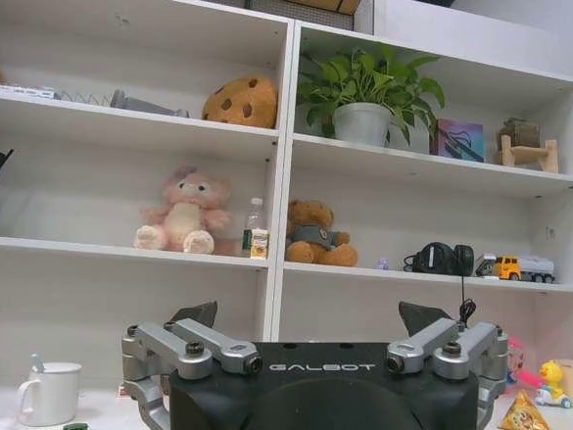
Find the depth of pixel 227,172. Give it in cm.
122 centimetres.
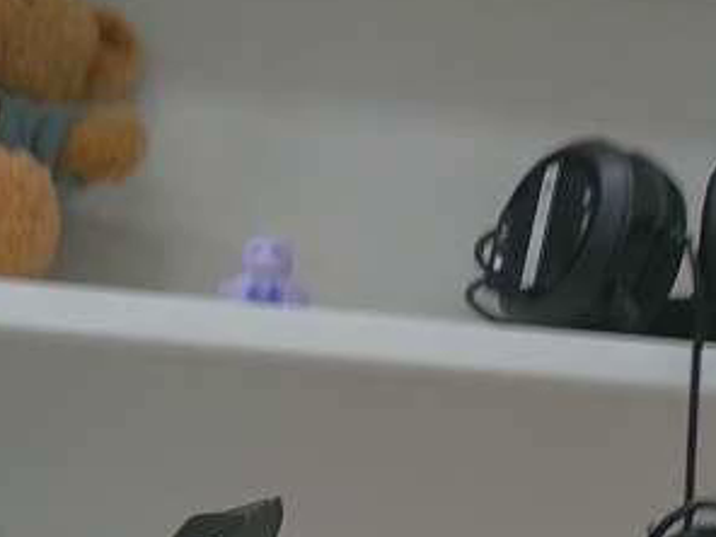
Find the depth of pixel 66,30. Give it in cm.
59 centimetres.
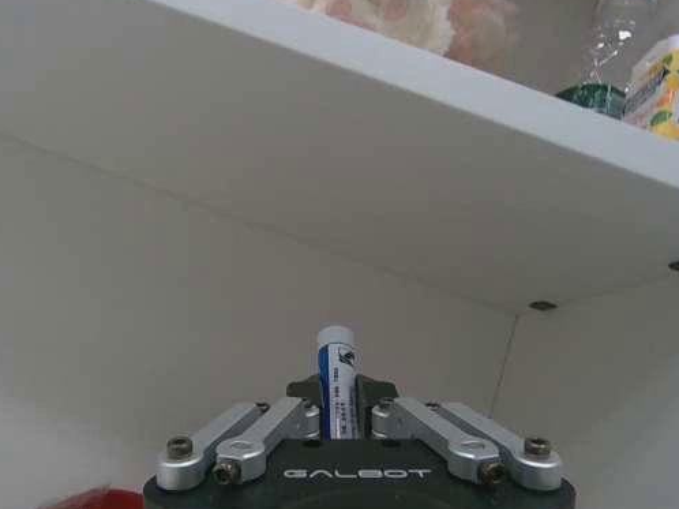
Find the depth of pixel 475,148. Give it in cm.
21 centimetres.
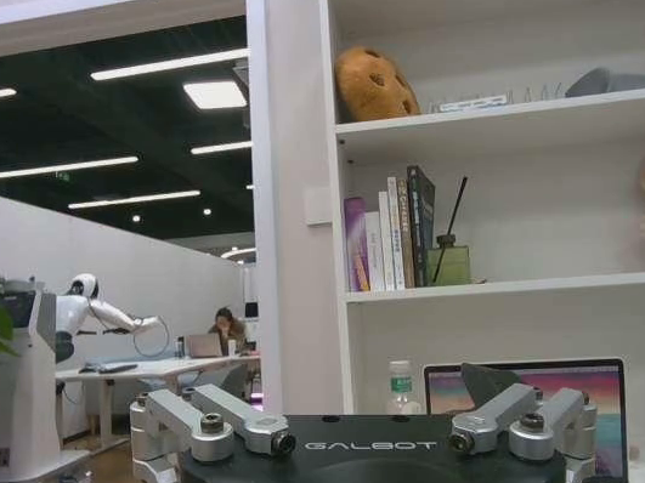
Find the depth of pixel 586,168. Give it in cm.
111 centimetres.
